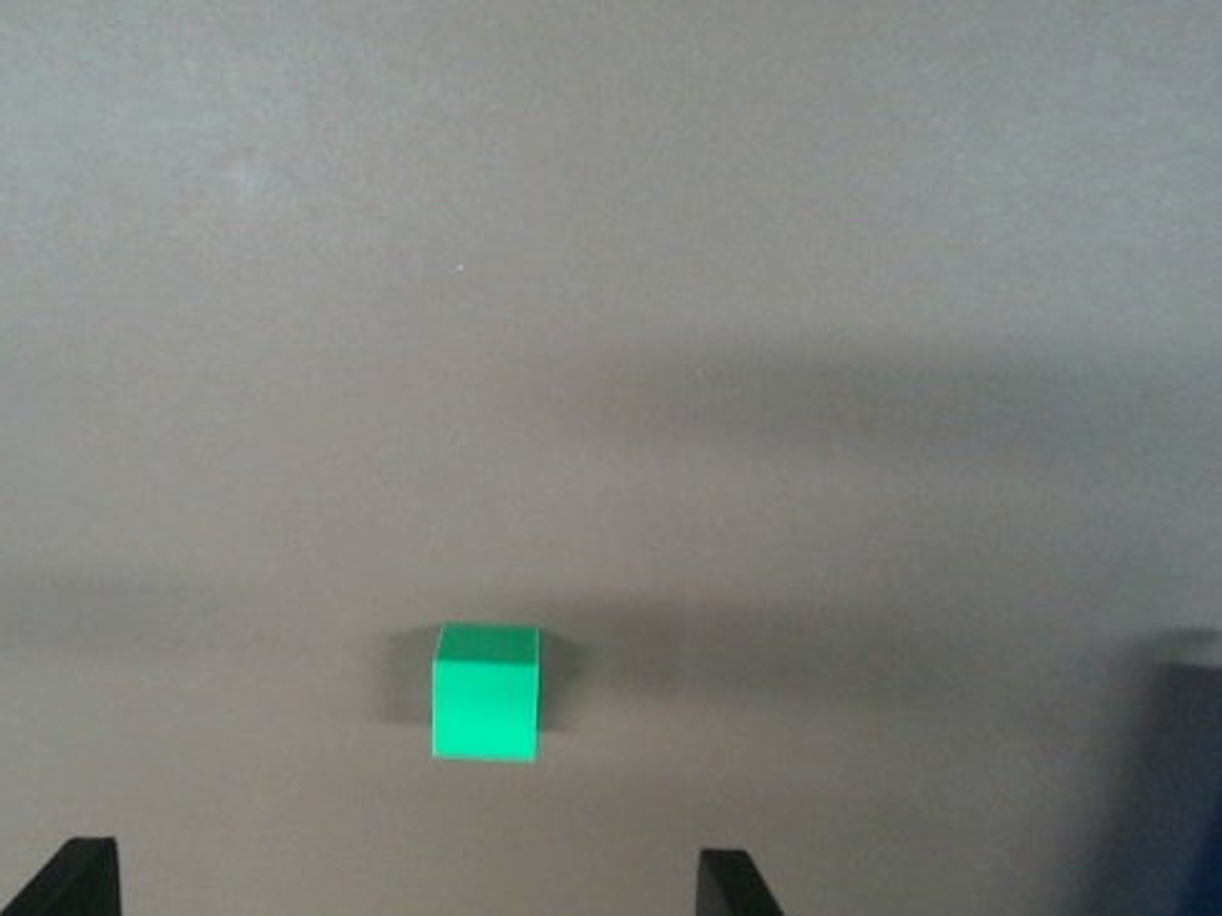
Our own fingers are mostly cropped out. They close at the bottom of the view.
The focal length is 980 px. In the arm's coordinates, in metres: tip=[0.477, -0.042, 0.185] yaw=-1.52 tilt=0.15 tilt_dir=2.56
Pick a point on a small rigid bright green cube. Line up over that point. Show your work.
Small rigid bright green cube: at (489, 664)
Going straight down, the gripper lands at: (487, 606)
Gap right in the picture ≈ 0.003 m
Gap up in the picture ≈ -0.009 m
Picture right, in the arm's axes = (cos(yaw), sin(yaw)) = (cos(-1.52), sin(-1.52)) = (0.051, -0.999)
Picture up, in the arm's axes = (-sin(yaw), cos(yaw)) = (0.999, 0.051)
Move = gap right × picture right + gap up × picture up = 0.003 × (0.051, -0.999) + (-0.009) × (0.999, 0.051) = (-0.009, -0.003) m
Target = tip + move = (0.477, -0.042) + (-0.009, -0.003) = (0.468, -0.045) m
Length of the move = √((-0.009)² + (-0.003)²) = 0.009 m
Lined up before the move (within 0.02 m)? 0.009 < 0.02, so yes
